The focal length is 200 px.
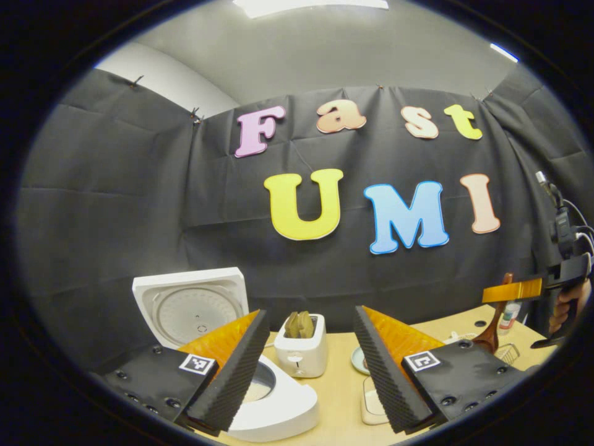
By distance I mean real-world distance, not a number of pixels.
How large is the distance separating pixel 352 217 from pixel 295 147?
480mm

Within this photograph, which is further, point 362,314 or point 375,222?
point 375,222

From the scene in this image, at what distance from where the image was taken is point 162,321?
312 millimetres

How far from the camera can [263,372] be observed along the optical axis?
34.6 centimetres

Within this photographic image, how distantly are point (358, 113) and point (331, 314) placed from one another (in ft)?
3.693

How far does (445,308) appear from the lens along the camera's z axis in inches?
25.46

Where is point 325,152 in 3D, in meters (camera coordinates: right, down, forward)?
(0.133, -0.381, 0.872)

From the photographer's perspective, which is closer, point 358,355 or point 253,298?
point 358,355

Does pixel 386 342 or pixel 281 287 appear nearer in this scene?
pixel 386 342

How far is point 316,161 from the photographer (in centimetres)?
88.0

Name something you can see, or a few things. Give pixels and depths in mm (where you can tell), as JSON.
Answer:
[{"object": "white rice cooker", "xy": [282, 402]}, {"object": "plate", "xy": [356, 359], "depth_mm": 482}, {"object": "spoon", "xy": [490, 332]}]

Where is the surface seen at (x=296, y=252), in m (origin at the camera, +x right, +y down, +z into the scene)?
(-0.005, 0.147, 0.862)

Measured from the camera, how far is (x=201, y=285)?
0.360 meters

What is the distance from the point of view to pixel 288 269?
864 millimetres

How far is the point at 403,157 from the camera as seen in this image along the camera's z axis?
0.765 meters

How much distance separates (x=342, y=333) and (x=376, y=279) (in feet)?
1.021

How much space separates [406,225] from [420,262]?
0.652ft

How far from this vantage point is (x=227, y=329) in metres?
0.111
